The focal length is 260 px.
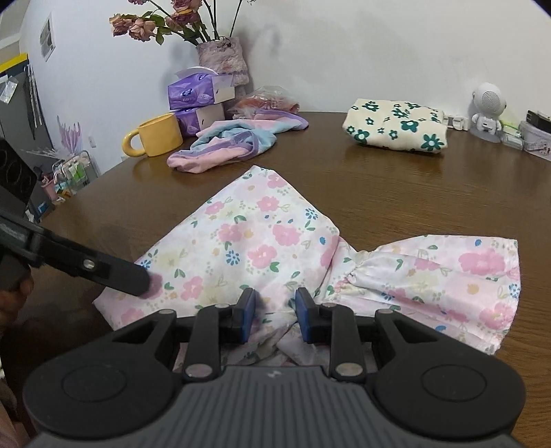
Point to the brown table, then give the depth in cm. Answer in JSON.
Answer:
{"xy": [396, 193], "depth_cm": 26.4}

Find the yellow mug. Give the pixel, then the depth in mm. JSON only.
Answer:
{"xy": [155, 136], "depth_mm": 486}

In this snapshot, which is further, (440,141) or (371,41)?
(371,41)

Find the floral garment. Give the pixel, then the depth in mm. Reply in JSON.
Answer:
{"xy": [262, 241], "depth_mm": 166}

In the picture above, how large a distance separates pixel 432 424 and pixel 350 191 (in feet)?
0.871

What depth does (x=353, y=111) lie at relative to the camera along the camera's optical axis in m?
0.381

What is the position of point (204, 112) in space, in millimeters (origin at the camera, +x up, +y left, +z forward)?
(286, 168, 543)

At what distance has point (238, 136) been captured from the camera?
0.417m

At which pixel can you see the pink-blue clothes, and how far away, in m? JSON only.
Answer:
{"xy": [227, 145], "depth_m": 0.405}

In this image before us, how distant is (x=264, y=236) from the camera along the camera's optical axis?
6.59 inches

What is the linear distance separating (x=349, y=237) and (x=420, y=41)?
0.550 metres

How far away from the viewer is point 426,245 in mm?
137

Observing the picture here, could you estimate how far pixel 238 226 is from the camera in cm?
16.8

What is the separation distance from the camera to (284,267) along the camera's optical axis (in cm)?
15.7

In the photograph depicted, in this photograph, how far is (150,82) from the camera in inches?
32.34

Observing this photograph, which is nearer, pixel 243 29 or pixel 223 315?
pixel 223 315

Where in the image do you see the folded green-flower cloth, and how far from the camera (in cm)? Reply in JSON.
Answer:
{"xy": [396, 129], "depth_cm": 33.9}

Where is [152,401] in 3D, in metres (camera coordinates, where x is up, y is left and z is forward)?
(-0.035, 0.026, 0.041)

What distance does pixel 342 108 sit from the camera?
0.599m

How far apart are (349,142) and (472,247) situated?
0.330 meters

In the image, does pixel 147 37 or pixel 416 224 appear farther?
pixel 147 37

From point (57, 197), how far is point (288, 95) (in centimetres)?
199.1
